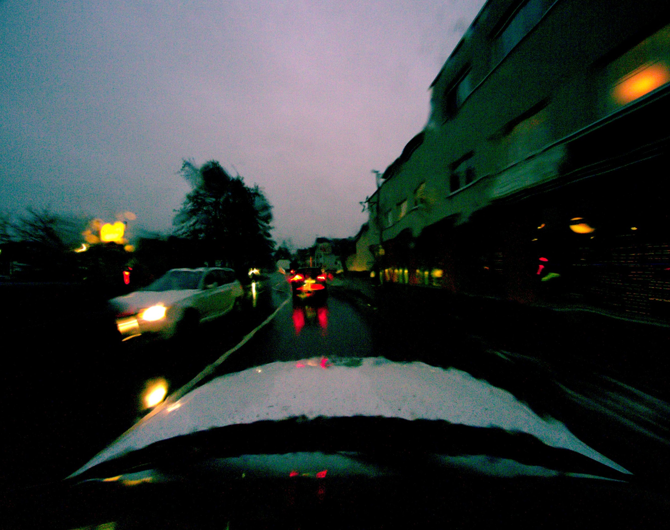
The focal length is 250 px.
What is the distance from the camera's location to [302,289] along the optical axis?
12516 mm

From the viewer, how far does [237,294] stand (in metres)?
8.14

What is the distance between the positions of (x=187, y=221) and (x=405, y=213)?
2945cm

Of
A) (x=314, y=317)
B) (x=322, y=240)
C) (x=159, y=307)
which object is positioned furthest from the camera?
(x=322, y=240)

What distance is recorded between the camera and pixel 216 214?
35.5 meters

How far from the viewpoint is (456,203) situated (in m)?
10.9

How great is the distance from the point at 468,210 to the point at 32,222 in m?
25.8

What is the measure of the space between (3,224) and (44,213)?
1879 mm

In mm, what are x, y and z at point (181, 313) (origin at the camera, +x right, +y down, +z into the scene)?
(-3166, 982, 5000)

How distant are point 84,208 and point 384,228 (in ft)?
71.7

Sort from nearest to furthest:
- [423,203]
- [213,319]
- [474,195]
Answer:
[213,319]
[474,195]
[423,203]

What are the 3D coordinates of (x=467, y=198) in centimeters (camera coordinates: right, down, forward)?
(515, -257, 1007)

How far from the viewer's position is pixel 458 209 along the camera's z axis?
10787 millimetres

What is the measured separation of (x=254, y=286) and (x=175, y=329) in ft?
109

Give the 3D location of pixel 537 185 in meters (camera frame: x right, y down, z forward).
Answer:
(5.56, -2.18, 7.06)

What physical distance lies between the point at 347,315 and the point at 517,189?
642cm

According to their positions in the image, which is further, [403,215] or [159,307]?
[403,215]

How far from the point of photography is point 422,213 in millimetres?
14055

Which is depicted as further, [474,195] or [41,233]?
[41,233]

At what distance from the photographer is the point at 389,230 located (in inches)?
774

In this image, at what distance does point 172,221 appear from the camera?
3303 cm

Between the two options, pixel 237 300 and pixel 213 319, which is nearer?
pixel 213 319

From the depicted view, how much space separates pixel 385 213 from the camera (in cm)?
2107
